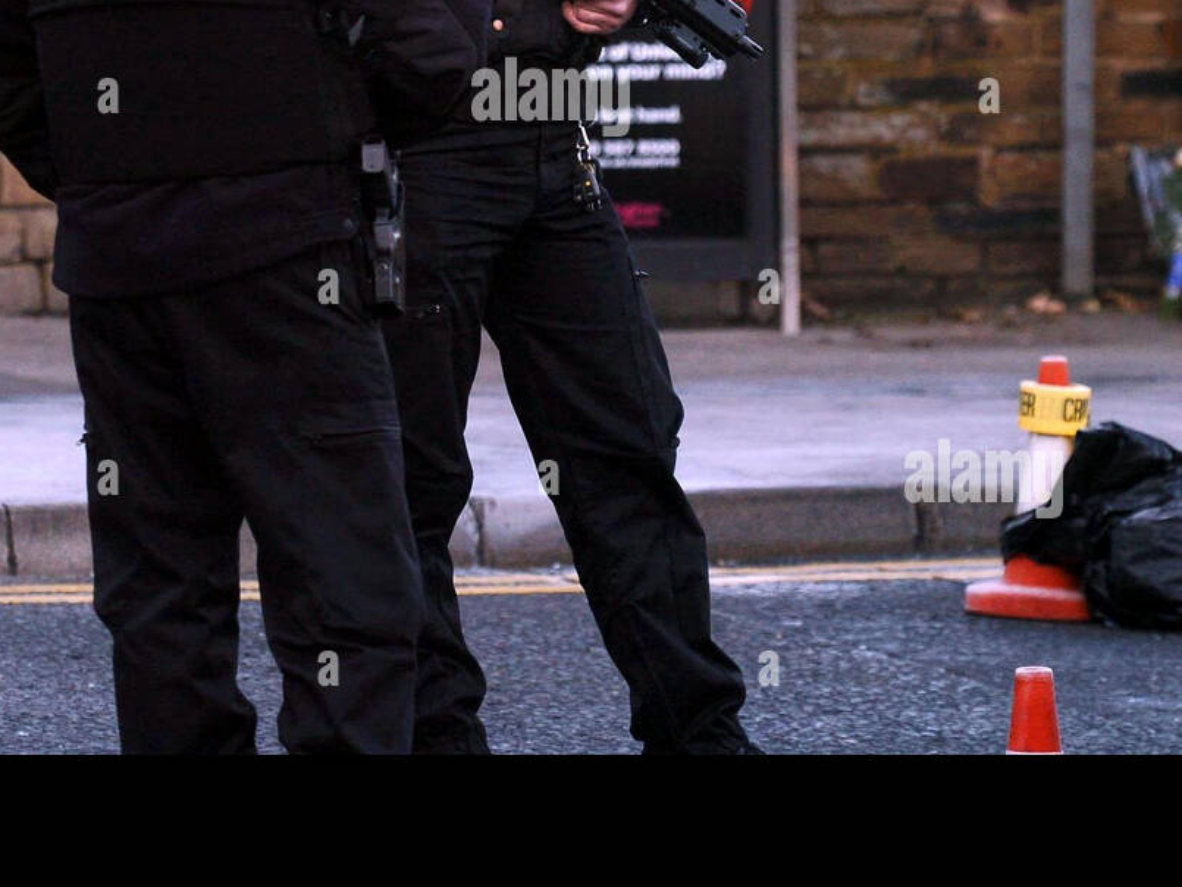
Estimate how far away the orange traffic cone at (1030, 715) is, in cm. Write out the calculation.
Endpoints: (1034, 666), (1034, 753)
Actual size ≈ 13.9 cm
Apparent size = 753 - 666 = 87 px
Focal length ≈ 5930 px
Depth = focal length × actual size / apparent size = 5930 × 13.9 / 87 = 947.4 cm
